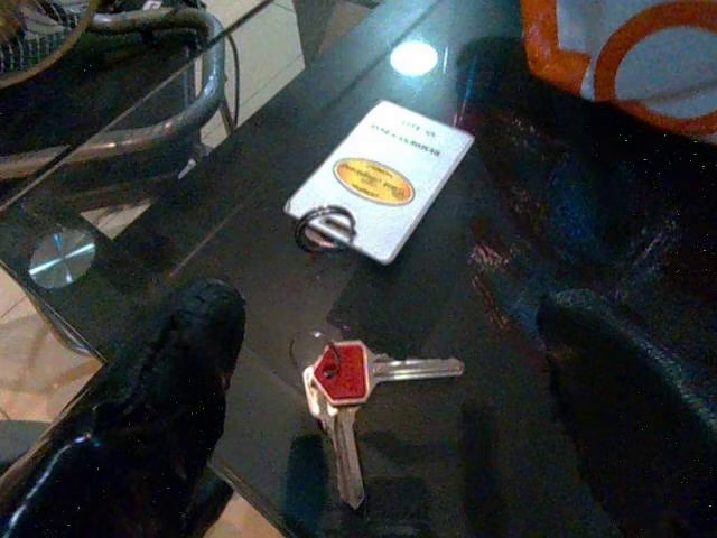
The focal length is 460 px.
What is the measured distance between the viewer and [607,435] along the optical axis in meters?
0.078

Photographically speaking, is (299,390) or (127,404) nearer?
(127,404)

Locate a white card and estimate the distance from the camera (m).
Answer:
(381, 178), 0.191 m

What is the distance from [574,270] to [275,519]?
0.140 meters

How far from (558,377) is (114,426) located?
3.32 inches

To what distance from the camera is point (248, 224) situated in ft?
0.641

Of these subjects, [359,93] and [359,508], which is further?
[359,93]

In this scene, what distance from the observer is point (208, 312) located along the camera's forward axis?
0.086 meters

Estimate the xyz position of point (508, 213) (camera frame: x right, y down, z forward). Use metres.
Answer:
(0.065, -0.021, 0.191)

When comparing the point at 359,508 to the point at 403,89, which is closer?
the point at 359,508

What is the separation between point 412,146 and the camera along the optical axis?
0.202m

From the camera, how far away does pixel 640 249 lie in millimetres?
179

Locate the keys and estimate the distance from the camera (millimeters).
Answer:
(342,387), 149 millimeters

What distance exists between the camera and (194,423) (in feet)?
0.243

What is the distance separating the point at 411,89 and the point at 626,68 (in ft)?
0.316

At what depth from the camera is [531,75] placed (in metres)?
0.232

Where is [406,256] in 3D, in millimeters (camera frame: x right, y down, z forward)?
(21, -3, 182)

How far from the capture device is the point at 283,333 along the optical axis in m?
0.168

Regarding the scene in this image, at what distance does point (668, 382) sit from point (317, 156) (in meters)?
0.174
